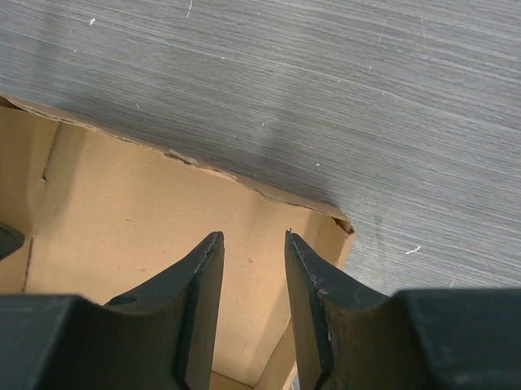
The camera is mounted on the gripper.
Determine the axial distance between the fingertips and the box at pixel (109,207). Measure in millimetres. No need to be exact. Don't use digits.
Answer: Ninety millimetres.
right of the claw: the box at pixel (109,207)? (yes/no)
Answer: No.
